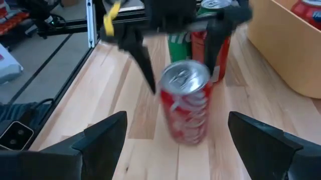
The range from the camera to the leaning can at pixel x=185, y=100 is seven inches.
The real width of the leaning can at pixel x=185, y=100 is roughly two inches.
